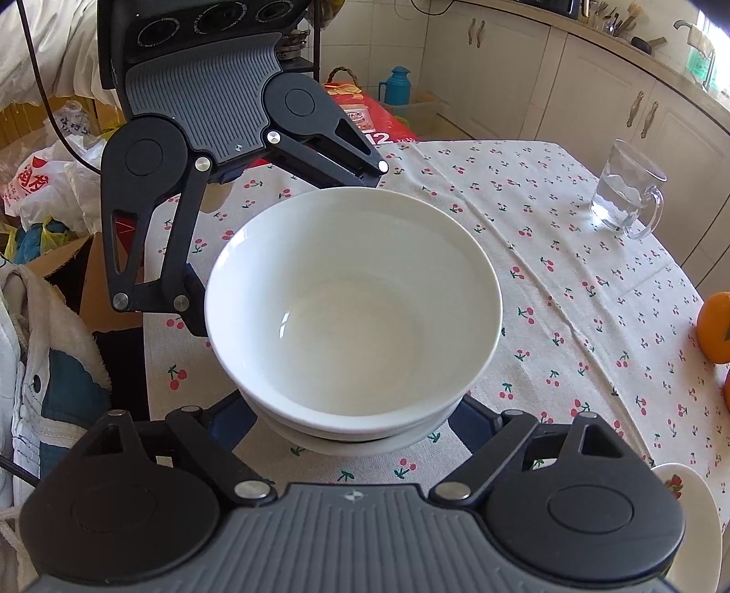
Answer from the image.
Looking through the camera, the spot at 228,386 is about 7.4 in away.
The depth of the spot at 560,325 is 9.0 in.
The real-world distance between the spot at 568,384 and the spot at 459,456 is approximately 3.9 in.
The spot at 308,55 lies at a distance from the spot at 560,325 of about 60.8 in.
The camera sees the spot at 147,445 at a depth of 3.2 in.
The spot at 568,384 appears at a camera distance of 7.9 in.
